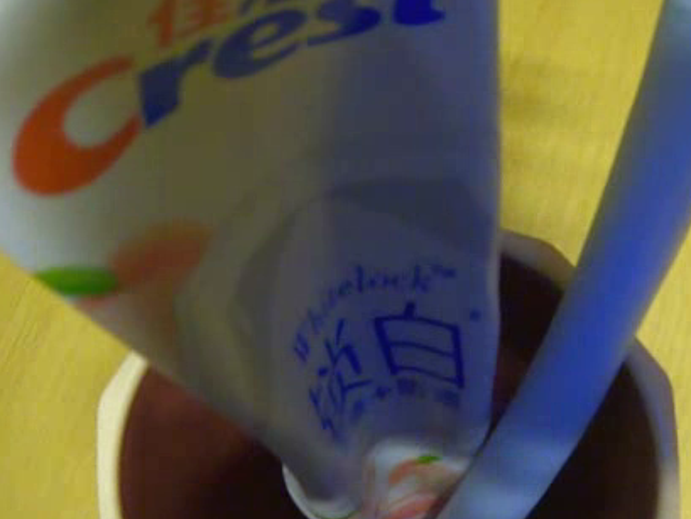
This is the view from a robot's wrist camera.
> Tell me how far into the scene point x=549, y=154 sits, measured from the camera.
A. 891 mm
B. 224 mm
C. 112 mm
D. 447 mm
B. 224 mm
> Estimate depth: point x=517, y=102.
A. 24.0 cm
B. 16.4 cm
A. 24.0 cm
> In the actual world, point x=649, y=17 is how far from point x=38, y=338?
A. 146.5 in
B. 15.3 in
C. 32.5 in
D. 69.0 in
B. 15.3 in
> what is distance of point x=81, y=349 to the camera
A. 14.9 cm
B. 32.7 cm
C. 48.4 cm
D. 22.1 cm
D. 22.1 cm
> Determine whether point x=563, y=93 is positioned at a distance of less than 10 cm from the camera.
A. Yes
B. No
B. No
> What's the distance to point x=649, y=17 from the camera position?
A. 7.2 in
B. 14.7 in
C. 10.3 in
C. 10.3 in
